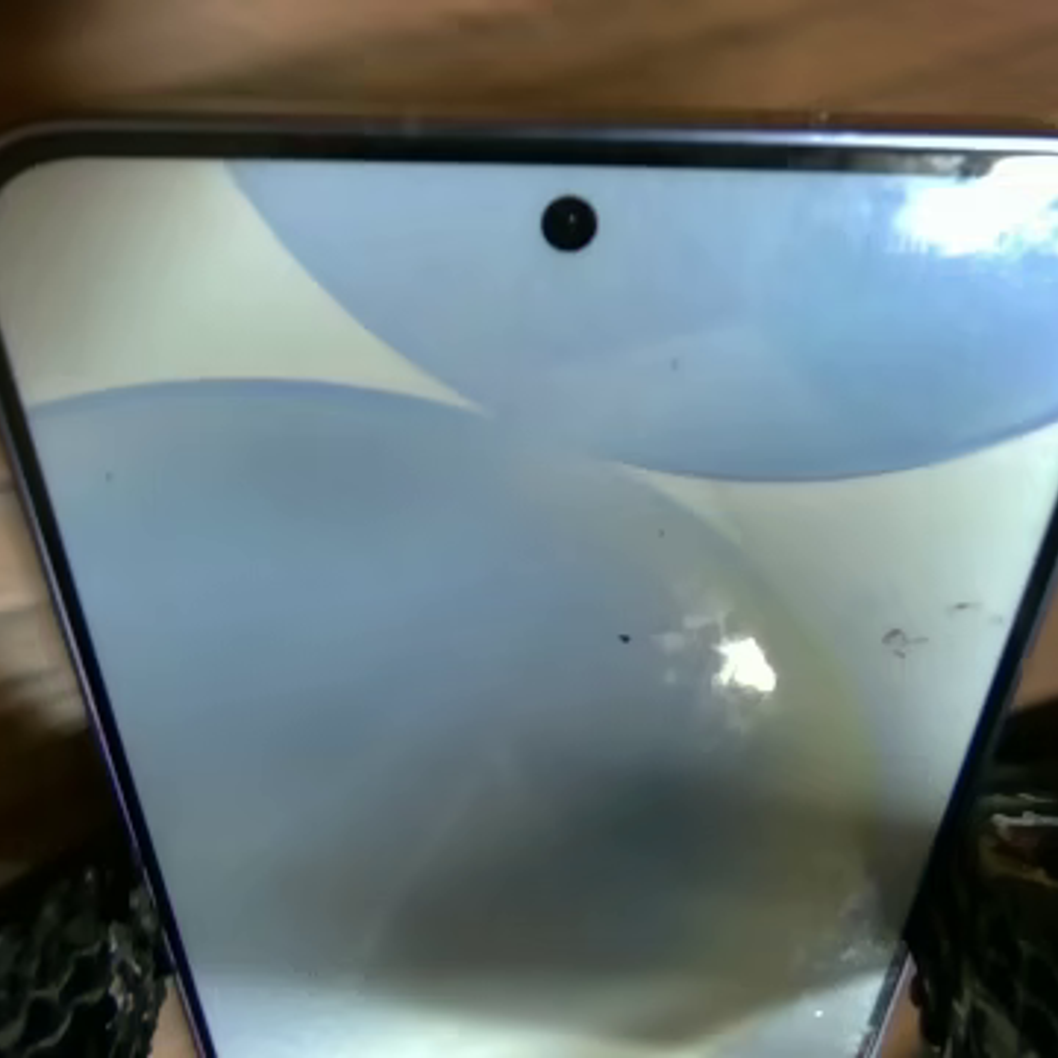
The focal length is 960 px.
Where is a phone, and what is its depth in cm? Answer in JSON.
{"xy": [556, 439], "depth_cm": 7.2}
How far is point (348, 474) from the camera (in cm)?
7.4
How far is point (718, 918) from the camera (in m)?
0.093
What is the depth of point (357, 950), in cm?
9.5
